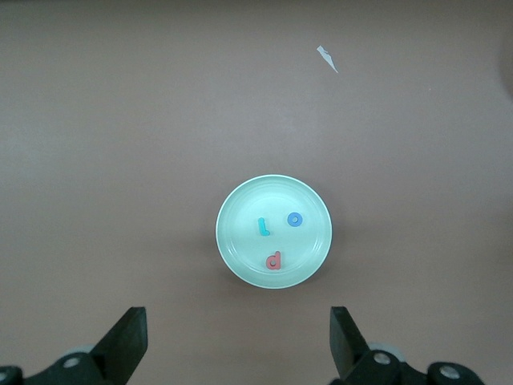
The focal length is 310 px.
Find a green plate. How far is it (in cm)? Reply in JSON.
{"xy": [273, 228], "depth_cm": 54.8}
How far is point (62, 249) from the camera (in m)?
0.574
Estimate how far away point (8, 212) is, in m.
0.572
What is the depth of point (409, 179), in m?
0.538
